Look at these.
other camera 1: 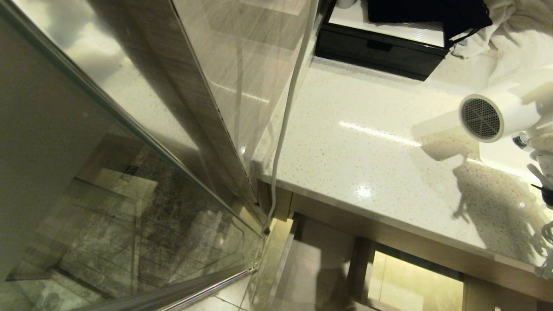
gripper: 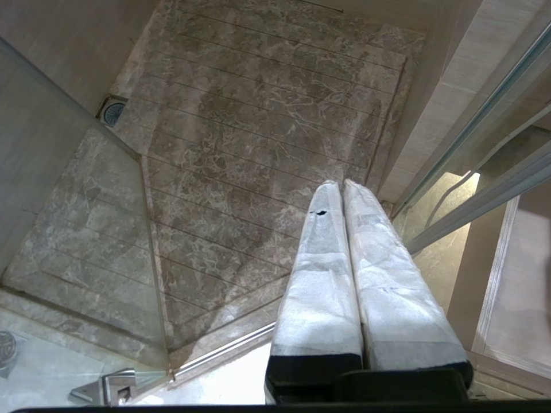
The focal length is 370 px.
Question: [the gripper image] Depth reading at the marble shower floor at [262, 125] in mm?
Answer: Estimated at 988mm.

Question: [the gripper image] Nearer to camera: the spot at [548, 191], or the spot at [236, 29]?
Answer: The spot at [548, 191] is the nearer one.

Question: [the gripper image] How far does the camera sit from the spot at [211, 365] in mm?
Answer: About 816mm.

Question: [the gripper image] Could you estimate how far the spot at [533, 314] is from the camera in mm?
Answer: 572mm from the camera.

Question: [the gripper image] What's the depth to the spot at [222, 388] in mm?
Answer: 813mm or so.

